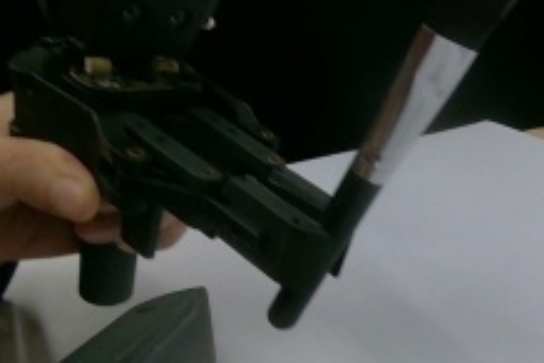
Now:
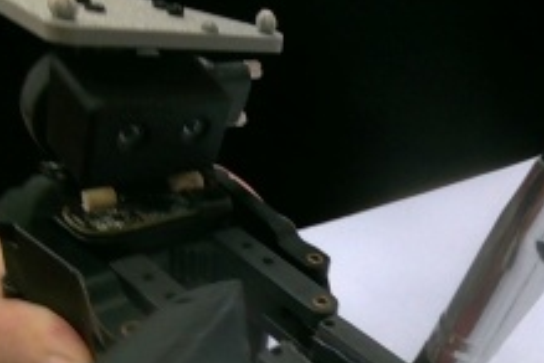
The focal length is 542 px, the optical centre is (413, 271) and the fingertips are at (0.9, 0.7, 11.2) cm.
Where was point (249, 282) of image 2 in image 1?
[217, 144]
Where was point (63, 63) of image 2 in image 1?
out of view
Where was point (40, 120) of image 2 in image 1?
out of view
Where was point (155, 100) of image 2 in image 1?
out of view
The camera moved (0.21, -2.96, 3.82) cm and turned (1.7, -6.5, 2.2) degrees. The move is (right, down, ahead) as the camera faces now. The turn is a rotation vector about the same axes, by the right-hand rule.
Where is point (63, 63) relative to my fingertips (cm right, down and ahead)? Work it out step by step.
In image 1: out of view, so can't triangulate
Estimated depth ≈ 13.4 cm
Right of the camera ≈ -8.8 cm
Down from the camera ≈ -5.2 cm
Offset = (right, down, depth) − fingertips = (-8.8, -5.2, 13.4) − (0.9, 0.7, 11.2) = (-9.7, -5.9, 2.2) cm
Would the fingertips close on that exact spot? no
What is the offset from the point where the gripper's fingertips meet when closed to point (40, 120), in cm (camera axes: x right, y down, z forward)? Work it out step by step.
In image 1: out of view, so can't triangulate
Estimated depth ≈ 14.7 cm
Right of the camera = (x − centre x) × depth ÷ focal length = (40 − 413) × 14.7 ÷ 542 = -10.1 cm
Down from the camera = (y − centre y) × depth ÷ focal length = (120 − 271) × 14.7 ÷ 542 = -4.1 cm
Offset = (right, down, depth) − fingertips = (-10.1, -4.1, 14.7) − (0.9, 0.7, 11.2) = (-11.0, -4.8, 3.5) cm
Would the fingertips close on that exact spot? no
